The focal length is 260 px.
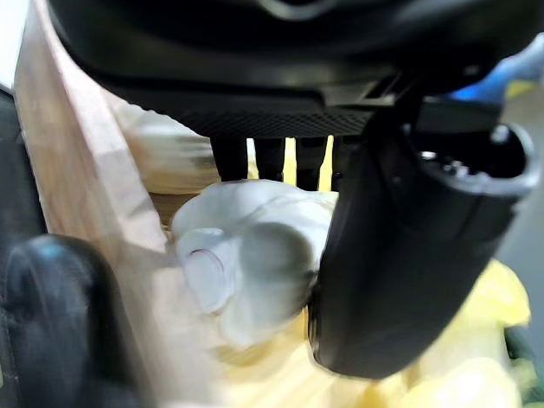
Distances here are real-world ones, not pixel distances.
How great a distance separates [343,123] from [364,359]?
63mm

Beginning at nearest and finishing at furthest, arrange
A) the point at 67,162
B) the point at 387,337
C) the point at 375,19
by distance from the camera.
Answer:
1. the point at 375,19
2. the point at 387,337
3. the point at 67,162

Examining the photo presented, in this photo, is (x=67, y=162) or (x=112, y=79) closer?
(x=112, y=79)

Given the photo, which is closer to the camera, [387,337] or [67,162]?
[387,337]

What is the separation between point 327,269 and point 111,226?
8.4cm

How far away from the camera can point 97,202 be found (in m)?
0.110

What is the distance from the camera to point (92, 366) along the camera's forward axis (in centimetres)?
7.9

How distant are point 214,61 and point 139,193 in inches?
3.30

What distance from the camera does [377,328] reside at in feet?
0.197

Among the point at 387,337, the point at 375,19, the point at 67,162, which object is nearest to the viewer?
the point at 375,19

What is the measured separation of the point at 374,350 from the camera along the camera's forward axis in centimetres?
6.5

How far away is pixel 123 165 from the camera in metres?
0.120

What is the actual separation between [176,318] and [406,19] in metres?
0.094

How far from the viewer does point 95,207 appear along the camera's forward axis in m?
0.111

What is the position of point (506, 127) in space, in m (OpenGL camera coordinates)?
(0.044, 0.014, -0.047)

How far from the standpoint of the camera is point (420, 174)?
4.2 centimetres

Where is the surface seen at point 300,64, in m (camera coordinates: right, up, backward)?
(0.005, 0.024, -0.046)

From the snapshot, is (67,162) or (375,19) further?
(67,162)

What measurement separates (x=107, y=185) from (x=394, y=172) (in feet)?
0.357

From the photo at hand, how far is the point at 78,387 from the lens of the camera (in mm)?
78

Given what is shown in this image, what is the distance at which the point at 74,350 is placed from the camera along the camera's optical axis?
8.0cm

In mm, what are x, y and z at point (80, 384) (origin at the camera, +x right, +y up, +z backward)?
(-57, -54, -78)
